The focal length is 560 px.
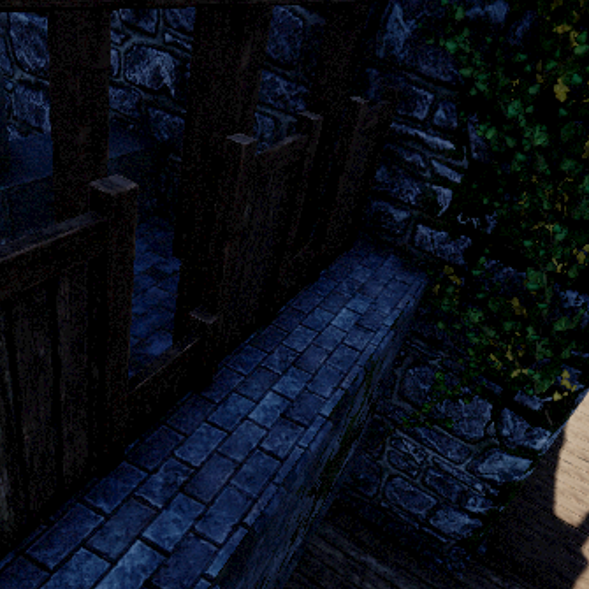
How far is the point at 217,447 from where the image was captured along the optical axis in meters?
3.51

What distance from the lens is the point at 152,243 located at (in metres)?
7.63

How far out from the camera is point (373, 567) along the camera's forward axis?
7.39 m

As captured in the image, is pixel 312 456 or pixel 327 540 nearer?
pixel 312 456

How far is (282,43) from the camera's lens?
6444 mm

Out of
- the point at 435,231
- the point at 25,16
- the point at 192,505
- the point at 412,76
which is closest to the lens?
the point at 192,505

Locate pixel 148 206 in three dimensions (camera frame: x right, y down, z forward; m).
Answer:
(-2.02, -1.17, 8.08)

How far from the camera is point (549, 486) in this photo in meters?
9.65

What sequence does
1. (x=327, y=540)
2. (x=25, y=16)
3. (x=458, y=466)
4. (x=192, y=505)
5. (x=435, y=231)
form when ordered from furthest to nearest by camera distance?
1. (x=25, y=16)
2. (x=327, y=540)
3. (x=458, y=466)
4. (x=435, y=231)
5. (x=192, y=505)

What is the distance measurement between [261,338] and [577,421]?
9.60m

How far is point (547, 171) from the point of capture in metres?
5.29

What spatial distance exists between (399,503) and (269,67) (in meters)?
5.96

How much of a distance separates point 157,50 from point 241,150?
4878 millimetres

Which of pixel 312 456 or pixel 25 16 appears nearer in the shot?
pixel 312 456

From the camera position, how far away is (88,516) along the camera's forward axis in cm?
291

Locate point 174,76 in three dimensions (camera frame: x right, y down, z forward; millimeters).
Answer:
(-1461, -2625, 7321)

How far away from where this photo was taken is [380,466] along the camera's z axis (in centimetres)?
780

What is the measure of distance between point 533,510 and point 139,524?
8.21 meters

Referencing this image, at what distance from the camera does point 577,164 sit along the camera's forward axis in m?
5.18

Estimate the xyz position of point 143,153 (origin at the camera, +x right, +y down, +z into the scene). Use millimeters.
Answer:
(-1930, -1749, 7527)

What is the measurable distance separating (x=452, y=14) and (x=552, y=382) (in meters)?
3.83

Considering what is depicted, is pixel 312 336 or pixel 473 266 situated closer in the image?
pixel 312 336

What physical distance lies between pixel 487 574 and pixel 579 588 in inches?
61.3
